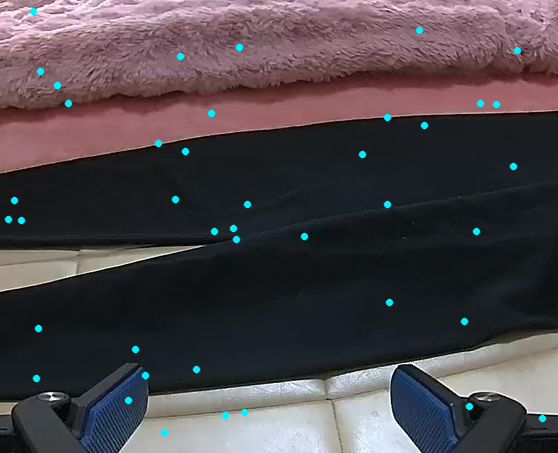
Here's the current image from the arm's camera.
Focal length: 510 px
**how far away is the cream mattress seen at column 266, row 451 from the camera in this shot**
12.0 in, roughly.

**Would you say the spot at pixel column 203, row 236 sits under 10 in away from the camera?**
No.

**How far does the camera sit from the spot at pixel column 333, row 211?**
I'd say 17.9 in.

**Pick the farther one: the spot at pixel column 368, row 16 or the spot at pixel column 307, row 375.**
That's the spot at pixel column 368, row 16.

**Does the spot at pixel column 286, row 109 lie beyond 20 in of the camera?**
Yes.

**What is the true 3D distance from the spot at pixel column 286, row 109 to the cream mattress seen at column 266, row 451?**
About 16.3 in, straight-line.

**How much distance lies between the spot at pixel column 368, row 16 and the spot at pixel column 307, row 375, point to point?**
Approximately 17.9 in.

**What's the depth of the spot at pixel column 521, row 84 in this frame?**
The camera is 25.3 in from the spot at pixel column 521, row 84.

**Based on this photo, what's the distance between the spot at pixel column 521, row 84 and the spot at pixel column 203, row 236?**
Looks like 19.7 in.

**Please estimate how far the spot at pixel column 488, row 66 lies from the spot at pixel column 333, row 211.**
Just about 14.4 in.

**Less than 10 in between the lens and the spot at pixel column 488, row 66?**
No.

